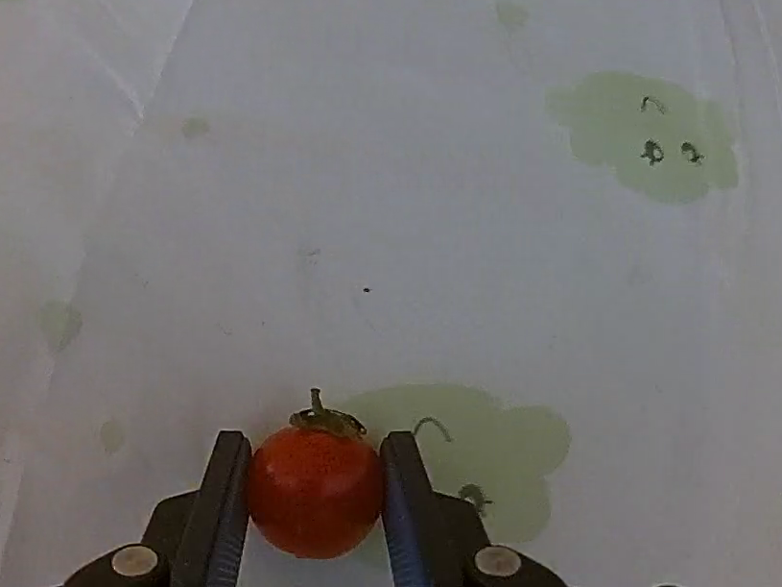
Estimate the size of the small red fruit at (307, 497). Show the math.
Real size ≈ 2.9 cm
Opposite edges: (269, 539), (365, 434)
Apparent size = √((365 − 269)² + (539 − 434)²) = 142 px
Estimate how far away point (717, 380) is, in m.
0.131
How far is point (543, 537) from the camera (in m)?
0.122
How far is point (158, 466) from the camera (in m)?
0.129
